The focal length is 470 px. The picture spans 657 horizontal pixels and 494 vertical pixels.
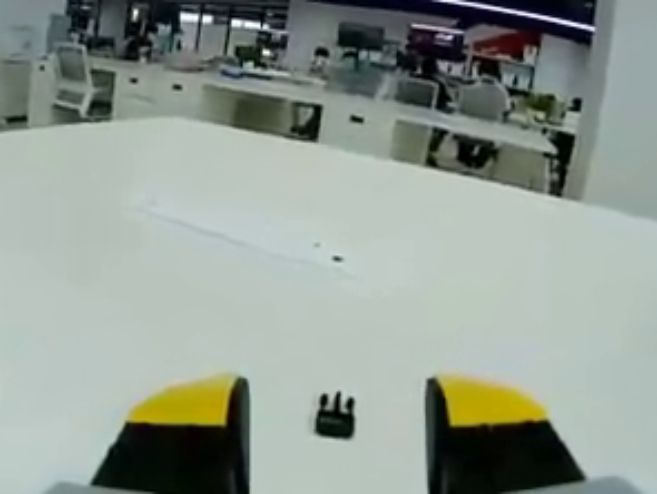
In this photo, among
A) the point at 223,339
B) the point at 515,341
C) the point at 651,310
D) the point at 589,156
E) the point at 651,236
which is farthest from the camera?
the point at 589,156

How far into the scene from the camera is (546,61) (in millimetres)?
3838

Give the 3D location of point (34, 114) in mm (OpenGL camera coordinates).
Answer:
(-2571, 1056, -3387)

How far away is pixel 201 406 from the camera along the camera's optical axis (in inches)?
3.76

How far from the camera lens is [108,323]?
28.2 cm

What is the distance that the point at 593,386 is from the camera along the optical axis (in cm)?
29.0

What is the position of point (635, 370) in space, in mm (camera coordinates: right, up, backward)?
(242, -108, -309)

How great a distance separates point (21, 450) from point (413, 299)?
315 millimetres

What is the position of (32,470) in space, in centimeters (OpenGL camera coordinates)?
(-12.9, -10.4, -16.0)

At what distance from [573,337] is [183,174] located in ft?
1.742

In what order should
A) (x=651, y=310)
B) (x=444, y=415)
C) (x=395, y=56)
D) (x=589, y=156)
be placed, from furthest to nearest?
(x=395, y=56)
(x=589, y=156)
(x=651, y=310)
(x=444, y=415)

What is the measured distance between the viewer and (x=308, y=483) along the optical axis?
197 millimetres

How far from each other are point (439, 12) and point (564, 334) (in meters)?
4.339

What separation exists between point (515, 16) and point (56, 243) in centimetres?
451.8

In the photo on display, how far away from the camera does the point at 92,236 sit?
0.396 m

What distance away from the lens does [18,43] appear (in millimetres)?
3667

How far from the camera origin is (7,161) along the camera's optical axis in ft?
1.802

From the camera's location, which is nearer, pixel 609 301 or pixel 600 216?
pixel 609 301

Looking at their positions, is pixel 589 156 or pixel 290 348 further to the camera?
pixel 589 156

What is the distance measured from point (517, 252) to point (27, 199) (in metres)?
0.578

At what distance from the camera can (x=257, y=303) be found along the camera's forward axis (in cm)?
34.6

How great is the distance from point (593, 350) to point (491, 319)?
0.308 feet

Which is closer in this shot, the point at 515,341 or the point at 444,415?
the point at 444,415
